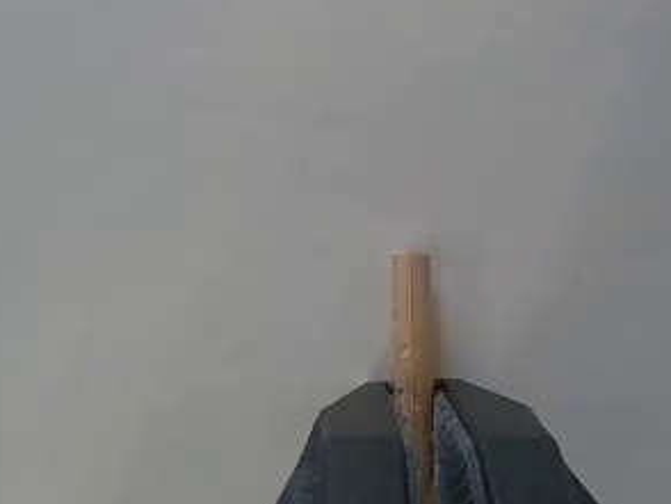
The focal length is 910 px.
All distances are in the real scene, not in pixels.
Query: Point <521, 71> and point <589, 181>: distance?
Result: About 1.6 centimeters apart.
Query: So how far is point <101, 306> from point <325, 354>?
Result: It comes to 2.8 centimeters.
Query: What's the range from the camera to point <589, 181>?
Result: The camera is 11.1 centimeters from point <589, 181>.
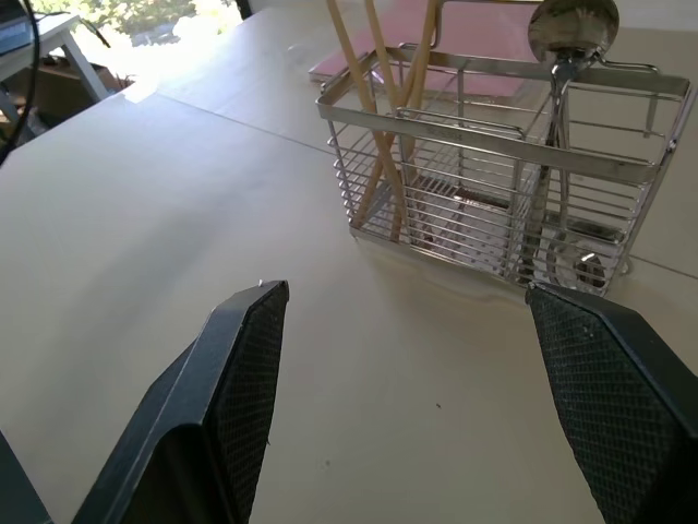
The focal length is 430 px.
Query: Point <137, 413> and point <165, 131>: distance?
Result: About 63.9 centimeters apart.
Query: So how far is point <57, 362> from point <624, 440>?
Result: It comes to 42.2 centimeters.
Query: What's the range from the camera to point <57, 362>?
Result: The camera is 36.8 centimeters from point <57, 362>.
